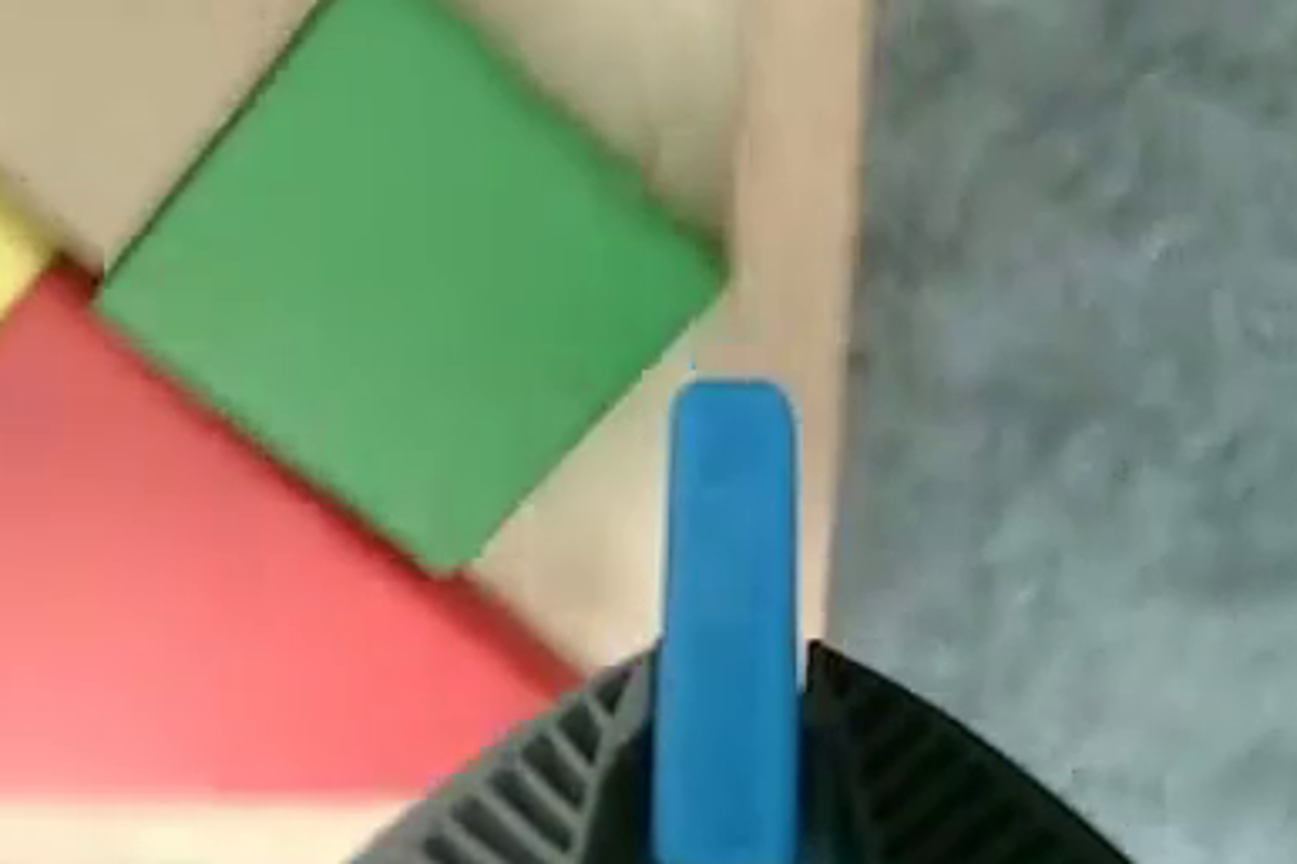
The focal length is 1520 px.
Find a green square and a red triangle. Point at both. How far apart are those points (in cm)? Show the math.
Green square: at (404, 253), depth ≈ 11.6 cm
Red triangle: at (119, 606), depth ≈ 12.8 cm
Difference across the image ≈ 3.9 cm
Depth difference = 12.8 - 11.6 = 1.2 cm
Distance = √(difference across the image² + depth difference²) = √(3.9² + 1.2²) = 4.1 cm
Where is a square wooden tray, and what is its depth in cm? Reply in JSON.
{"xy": [808, 136], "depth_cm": 11.8}
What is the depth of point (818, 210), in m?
0.121
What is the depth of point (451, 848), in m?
0.098
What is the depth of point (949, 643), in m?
0.145
